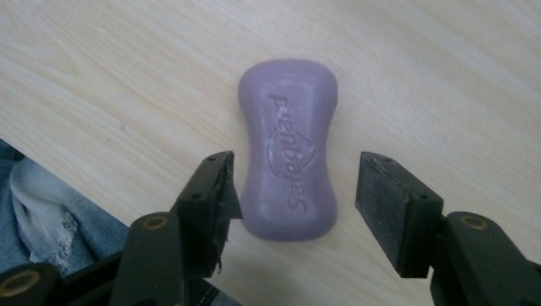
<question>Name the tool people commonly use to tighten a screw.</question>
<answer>a screwdriver</answer>
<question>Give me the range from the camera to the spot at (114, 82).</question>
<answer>17 centimeters.</answer>
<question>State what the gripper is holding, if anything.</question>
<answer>nothing</answer>
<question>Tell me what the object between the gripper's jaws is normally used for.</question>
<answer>washing hands and body</answer>
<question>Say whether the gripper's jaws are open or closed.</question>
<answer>open</answer>
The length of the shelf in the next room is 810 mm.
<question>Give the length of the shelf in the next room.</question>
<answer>The shelf in the next room is 810 mm long.</answer>
